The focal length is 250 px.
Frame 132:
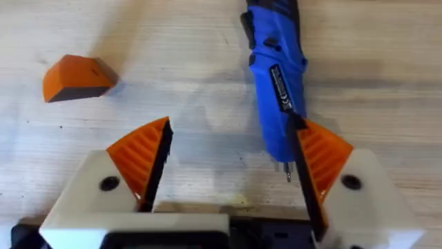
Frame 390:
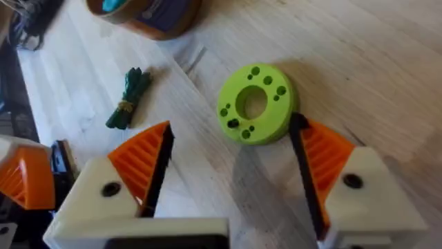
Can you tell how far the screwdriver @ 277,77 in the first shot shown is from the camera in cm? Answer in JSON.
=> {"value_cm": 24.3}
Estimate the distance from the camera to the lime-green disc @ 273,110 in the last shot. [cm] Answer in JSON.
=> {"value_cm": 26.5}
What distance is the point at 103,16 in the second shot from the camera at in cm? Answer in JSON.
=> {"value_cm": 31.3}
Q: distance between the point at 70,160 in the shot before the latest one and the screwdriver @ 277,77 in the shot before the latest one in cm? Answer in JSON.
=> {"value_cm": 25.8}
